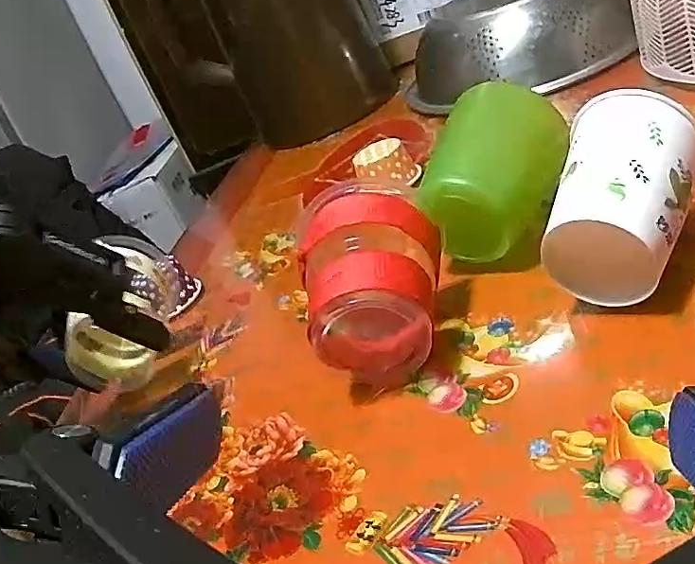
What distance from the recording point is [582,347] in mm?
293

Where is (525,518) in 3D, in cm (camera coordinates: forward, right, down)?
(23.6, 6.1, 8.5)

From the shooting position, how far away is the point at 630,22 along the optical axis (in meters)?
0.560

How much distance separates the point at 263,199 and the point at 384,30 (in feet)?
0.971

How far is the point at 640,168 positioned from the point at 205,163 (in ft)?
4.341

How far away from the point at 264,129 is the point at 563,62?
33.4 centimetres

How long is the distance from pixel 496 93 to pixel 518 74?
214 millimetres

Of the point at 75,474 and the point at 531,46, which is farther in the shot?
the point at 531,46

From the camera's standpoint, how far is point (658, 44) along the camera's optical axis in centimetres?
45.4

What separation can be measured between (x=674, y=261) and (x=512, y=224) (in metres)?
0.085

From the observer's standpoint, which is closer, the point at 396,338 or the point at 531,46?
the point at 396,338

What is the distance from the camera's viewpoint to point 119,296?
340 mm

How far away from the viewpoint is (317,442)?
12.77 inches

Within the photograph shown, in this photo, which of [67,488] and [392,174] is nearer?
[67,488]

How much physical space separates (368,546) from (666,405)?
126 millimetres

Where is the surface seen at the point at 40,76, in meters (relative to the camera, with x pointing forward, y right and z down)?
(1.615, -0.793, -0.499)

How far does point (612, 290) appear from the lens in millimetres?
289

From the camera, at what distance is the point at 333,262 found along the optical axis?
32.1cm

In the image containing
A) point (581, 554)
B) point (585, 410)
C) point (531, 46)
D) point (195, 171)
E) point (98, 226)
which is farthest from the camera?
point (195, 171)

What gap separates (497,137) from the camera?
361 millimetres

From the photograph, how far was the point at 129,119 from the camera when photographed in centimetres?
200.9

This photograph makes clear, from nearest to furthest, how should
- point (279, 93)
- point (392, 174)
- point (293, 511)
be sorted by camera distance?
1. point (293, 511)
2. point (392, 174)
3. point (279, 93)

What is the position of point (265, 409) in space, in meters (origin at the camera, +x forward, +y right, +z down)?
(0.366, -0.044, 0.067)
